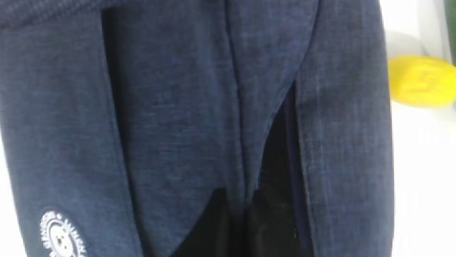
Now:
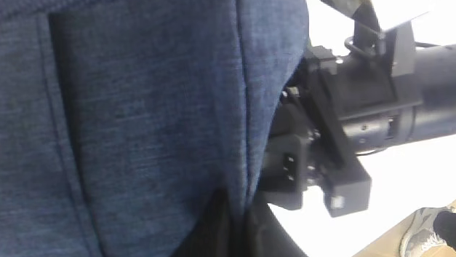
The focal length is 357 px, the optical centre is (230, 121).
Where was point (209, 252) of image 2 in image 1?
on the gripper
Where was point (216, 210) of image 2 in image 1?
on the gripper
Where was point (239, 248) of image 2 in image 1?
on the gripper
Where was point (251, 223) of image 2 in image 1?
on the gripper
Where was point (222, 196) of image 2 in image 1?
on the gripper
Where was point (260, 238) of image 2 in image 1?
on the gripper
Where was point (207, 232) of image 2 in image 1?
on the gripper
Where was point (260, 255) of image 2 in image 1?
on the gripper
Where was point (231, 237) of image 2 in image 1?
on the gripper
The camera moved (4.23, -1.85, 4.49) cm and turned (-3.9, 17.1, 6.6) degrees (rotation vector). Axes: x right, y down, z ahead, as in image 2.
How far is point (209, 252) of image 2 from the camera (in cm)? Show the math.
Match in image 1: it moves with the camera, so can't triangulate
Depth by eye ~ 8.0 cm
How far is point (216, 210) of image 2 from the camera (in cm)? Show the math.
Match in image 1: it moves with the camera, so can't triangulate
Depth by eye ~ 10.0 cm
